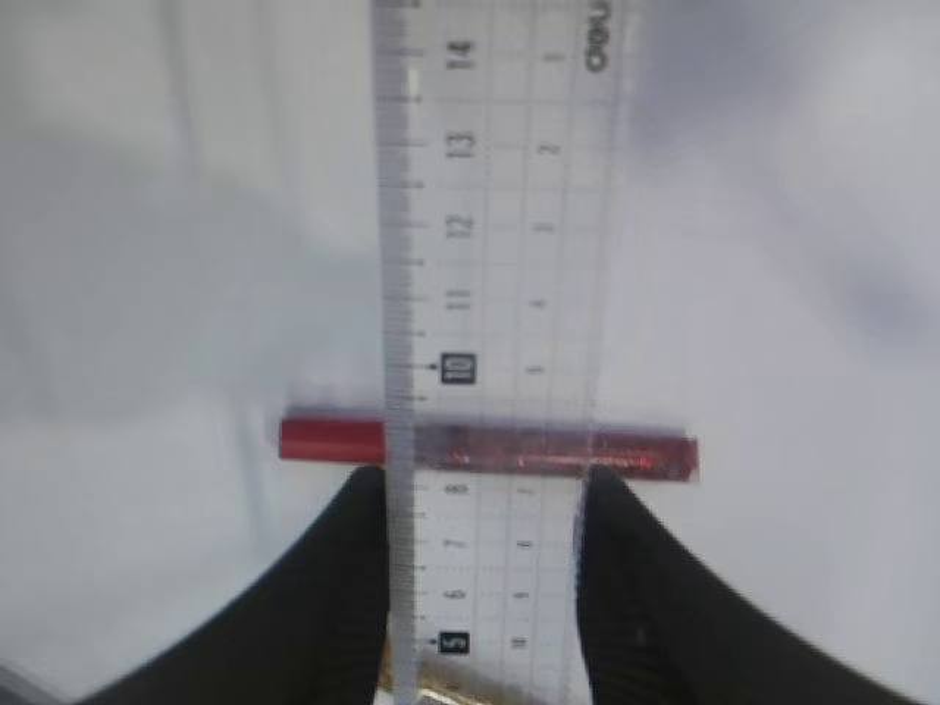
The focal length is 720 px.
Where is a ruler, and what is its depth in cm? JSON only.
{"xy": [497, 91], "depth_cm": 9.2}
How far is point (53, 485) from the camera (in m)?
0.203
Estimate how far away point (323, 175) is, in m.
0.200
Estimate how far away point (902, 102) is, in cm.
22.3
